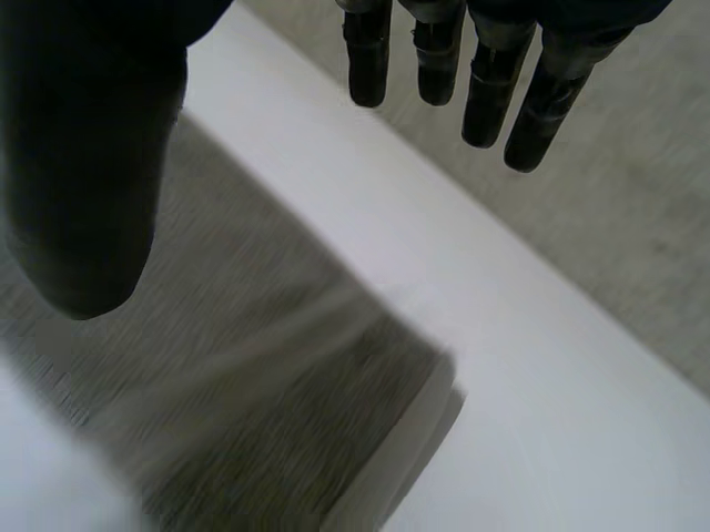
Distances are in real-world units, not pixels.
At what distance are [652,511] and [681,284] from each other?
0.322m

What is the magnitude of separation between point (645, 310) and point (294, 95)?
1.837ft

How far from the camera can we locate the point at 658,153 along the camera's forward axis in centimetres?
52.8

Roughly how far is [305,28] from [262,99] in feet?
1.002

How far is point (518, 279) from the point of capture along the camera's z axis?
1.749 feet

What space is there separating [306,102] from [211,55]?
139mm

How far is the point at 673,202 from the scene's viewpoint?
53.0 cm

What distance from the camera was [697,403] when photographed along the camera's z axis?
530 millimetres

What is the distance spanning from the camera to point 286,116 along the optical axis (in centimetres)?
55.6

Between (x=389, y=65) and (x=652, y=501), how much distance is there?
0.645 meters

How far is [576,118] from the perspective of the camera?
0.570m

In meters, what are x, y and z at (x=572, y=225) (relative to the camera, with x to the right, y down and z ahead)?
(0.306, -0.051, 0.600)

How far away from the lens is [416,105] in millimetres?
692

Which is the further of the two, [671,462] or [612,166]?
[612,166]

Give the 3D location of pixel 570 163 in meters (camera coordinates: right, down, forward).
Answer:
(0.296, -0.133, 0.586)

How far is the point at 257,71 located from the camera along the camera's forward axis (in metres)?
0.621

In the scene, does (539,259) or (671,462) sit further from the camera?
(539,259)

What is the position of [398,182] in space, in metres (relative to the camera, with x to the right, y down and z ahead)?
(0.063, -0.105, 0.574)

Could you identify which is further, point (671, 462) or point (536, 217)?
point (536, 217)

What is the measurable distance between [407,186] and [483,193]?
5.85 inches

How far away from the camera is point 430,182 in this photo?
2.071 ft
